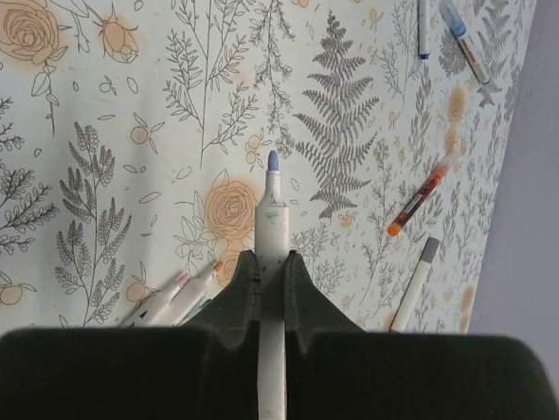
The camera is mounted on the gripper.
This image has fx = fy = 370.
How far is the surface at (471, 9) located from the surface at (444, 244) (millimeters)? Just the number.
269
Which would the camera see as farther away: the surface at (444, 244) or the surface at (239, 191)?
surface at (444, 244)
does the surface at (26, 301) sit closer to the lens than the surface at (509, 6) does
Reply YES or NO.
YES.
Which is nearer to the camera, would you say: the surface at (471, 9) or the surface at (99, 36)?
surface at (99, 36)
